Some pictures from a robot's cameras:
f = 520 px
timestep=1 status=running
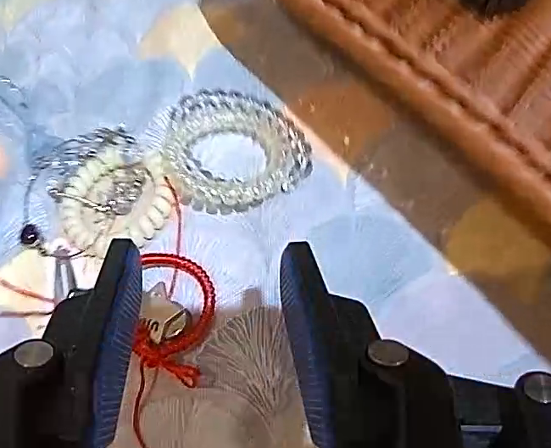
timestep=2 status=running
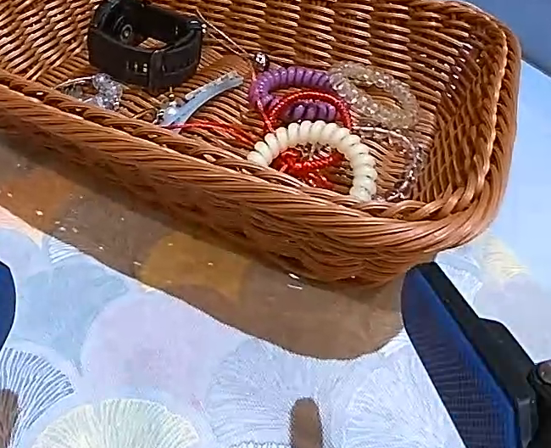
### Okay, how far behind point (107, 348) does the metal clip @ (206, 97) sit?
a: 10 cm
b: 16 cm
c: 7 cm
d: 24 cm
c

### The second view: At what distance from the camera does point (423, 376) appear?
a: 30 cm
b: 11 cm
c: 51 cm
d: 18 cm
d

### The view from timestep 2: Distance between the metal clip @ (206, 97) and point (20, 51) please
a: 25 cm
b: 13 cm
b

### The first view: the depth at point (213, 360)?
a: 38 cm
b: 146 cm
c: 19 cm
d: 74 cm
c

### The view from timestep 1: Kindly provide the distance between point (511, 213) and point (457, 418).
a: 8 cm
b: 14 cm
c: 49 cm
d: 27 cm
b

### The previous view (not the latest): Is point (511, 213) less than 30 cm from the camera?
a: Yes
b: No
a

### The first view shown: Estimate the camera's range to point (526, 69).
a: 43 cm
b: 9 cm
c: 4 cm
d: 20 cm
d

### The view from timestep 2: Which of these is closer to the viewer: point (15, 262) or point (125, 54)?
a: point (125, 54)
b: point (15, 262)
b

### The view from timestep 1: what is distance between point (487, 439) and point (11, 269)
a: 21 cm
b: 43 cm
a

